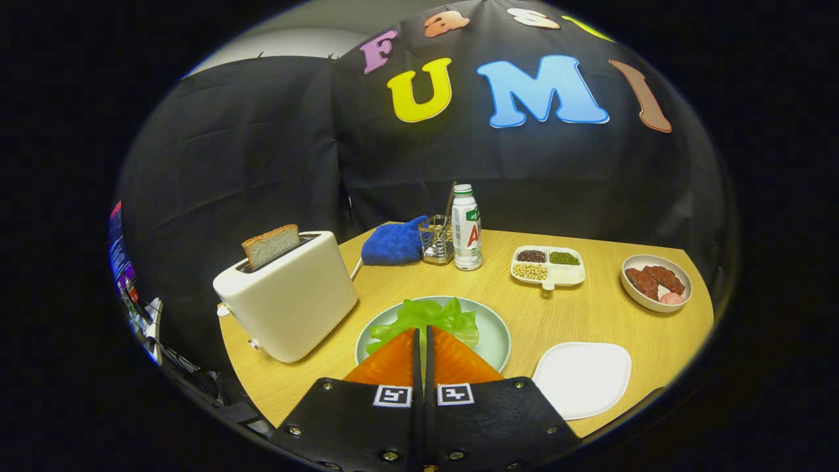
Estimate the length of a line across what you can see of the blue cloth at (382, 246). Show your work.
True size ≈ 15.9 cm
Edges: (360, 251), (419, 238)
Size in pixels = √((419 - 360)² + (251 - 238)²) = 60 px
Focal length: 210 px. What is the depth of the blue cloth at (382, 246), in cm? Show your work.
Distance from the camera = focal length × true size / size in pixels = 210 × 15.9 / 60 = 55.6 cm
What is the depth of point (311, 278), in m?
0.280
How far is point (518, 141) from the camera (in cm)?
50.5
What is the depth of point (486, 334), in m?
0.267
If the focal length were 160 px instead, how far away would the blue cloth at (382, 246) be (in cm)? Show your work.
Distance from the camera = focal length × true size / size in pixels = 160 × 15.9 / 60 = 42.4 cm
